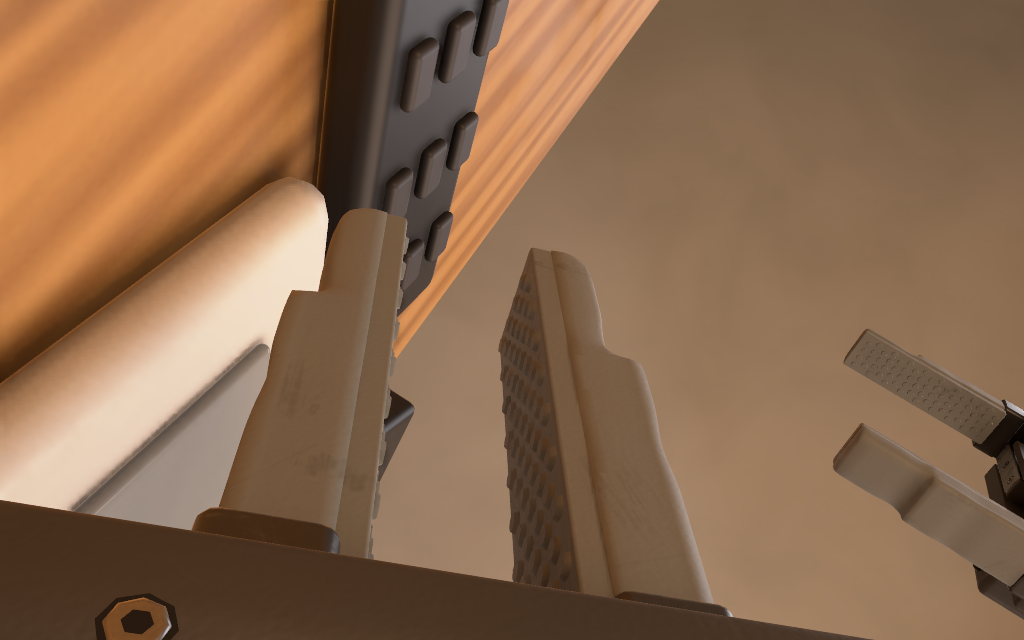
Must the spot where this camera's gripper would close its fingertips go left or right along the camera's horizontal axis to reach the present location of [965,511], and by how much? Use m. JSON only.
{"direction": "right", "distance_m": 0.174}

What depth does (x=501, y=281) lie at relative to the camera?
6.996ft

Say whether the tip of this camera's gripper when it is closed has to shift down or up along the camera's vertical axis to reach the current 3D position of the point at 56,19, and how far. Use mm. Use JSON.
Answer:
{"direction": "up", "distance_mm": 40}

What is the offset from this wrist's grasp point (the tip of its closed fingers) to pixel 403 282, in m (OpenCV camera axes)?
(-0.025, -0.006, 0.138)

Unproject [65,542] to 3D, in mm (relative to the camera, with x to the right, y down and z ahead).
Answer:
(-29, 15, 60)

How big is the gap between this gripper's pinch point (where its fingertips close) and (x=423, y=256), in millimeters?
155

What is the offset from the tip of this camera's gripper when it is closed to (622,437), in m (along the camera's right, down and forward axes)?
(0.023, 0.020, -0.043)

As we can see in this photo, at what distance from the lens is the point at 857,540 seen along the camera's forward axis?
194.1cm

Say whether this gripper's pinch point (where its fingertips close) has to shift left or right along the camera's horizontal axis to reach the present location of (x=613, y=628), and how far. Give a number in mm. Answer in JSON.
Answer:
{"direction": "right", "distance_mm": 17}

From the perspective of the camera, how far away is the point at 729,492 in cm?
197.1

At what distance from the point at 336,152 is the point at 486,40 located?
5.0 cm

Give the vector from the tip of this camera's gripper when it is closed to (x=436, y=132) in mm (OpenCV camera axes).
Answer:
(-12, -46, 102)

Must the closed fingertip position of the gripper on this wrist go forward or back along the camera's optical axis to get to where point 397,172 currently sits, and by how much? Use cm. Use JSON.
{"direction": "forward", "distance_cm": 9.1}

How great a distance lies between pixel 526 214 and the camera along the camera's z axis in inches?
86.42

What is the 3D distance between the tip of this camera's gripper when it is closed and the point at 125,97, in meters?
0.07

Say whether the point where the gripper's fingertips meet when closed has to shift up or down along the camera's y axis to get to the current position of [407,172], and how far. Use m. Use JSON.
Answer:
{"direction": "up", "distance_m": 0.033}

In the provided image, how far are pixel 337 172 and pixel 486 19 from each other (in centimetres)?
5.5

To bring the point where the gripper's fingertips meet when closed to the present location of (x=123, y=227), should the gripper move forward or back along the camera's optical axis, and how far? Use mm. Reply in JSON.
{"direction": "forward", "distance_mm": 31}

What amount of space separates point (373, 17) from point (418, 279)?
0.13 meters

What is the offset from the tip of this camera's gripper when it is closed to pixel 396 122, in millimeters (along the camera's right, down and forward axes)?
(-19, -43, 74)
